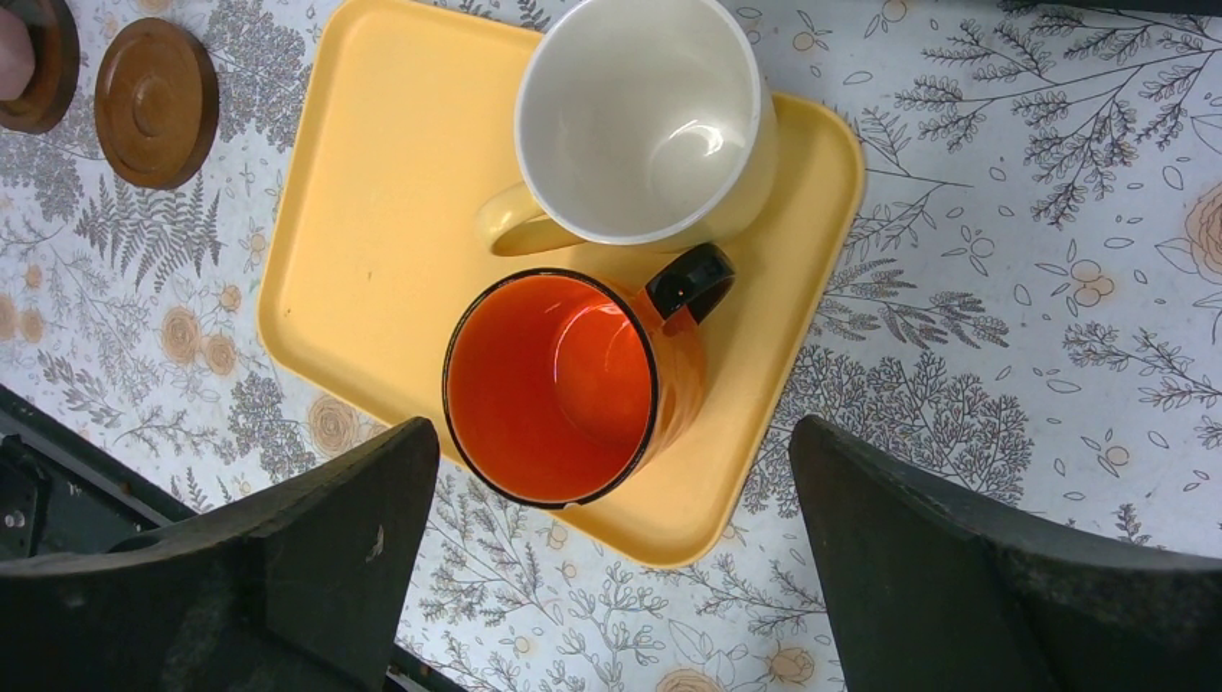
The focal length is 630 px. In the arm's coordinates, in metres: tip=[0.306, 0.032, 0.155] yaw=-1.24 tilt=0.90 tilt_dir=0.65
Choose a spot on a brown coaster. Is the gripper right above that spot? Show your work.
Brown coaster: at (159, 94)
Spot straight below the gripper: (735, 381)
Gap right in the picture ≈ -0.380 m
Gap up in the picture ≈ 0.182 m
Picture right, in the arm's axes = (cos(yaw), sin(yaw)) = (cos(-1.24), sin(-1.24)) = (0.325, -0.946)
Picture up, in the arm's axes = (-sin(yaw), cos(yaw)) = (0.946, 0.325)
Move = gap right · picture right + gap up · picture up = -0.380 · (0.325, -0.946) + 0.182 · (0.946, 0.325) = (0.049, 0.419) m
Goal = tip + move = (0.306, 0.032) + (0.049, 0.419) = (0.355, 0.451) m
Length of the move = √(0.049² + 0.419²) = 0.422 m
Lined up (within 0.02 m)? 0.422 ≥ 0.02, so no
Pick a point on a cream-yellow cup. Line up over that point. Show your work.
Cream-yellow cup: at (643, 114)
Spot straight below the gripper: (735, 381)
Gap right in the picture ≈ -0.032 m
Gap up in the picture ≈ 0.114 m
Picture right, in the arm's axes = (cos(yaw), sin(yaw)) = (cos(-1.24), sin(-1.24)) = (0.325, -0.946)
Picture up, in the arm's axes = (-sin(yaw), cos(yaw)) = (0.946, 0.325)
Move = gap right · picture right + gap up · picture up = -0.032 · (0.325, -0.946) + 0.114 · (0.946, 0.325) = (0.097, 0.067) m
Goal = tip + move = (0.306, 0.032) + (0.097, 0.067) = (0.403, 0.099) m
Length of the move = √(0.097² + 0.067²) = 0.118 m
Already lined up (within 0.02 m)? 0.118 ≥ 0.02, so no
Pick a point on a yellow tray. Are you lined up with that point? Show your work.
Yellow tray: at (379, 263)
Spot straight below the gripper: (735, 381)
Gap right in the picture ≈ -0.203 m
Gap up in the picture ≈ 0.064 m
Picture right, in the arm's axes = (cos(yaw), sin(yaw)) = (cos(-1.24), sin(-1.24)) = (0.325, -0.946)
Picture up, in the arm's axes = (-sin(yaw), cos(yaw)) = (0.946, 0.325)
Move = gap right · picture right + gap up · picture up = -0.203 · (0.325, -0.946) + 0.064 · (0.946, 0.325) = (-0.005, 0.213) m
Goal = tip + move = (0.306, 0.032) + (-0.005, 0.213) = (0.301, 0.245) m
Length of the move = √((-0.005)² + 0.213²) = 0.213 m
Lined up (within 0.02 m)? 0.213 ≥ 0.02, so no
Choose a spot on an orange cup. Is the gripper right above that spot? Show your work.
Orange cup: at (574, 356)
Spot straight below the gripper: (735, 381)
Gap right in the picture ≈ -0.078 m
Gap up in the picture ≈ 0.011 m
Picture right, in the arm's axes = (cos(yaw), sin(yaw)) = (cos(-1.24), sin(-1.24)) = (0.325, -0.946)
Picture up, in the arm's axes = (-sin(yaw), cos(yaw)) = (0.946, 0.325)
Move = gap right · picture right + gap up · picture up = -0.078 · (0.325, -0.946) + 0.011 · (0.946, 0.325) = (-0.015, 0.077) m
Goal = tip + move = (0.306, 0.032) + (-0.015, 0.077) = (0.291, 0.109) m
Length of the move = √((-0.015)² + 0.077²) = 0.078 m
Lined up (within 0.02 m)? 0.078 ≥ 0.02, so no
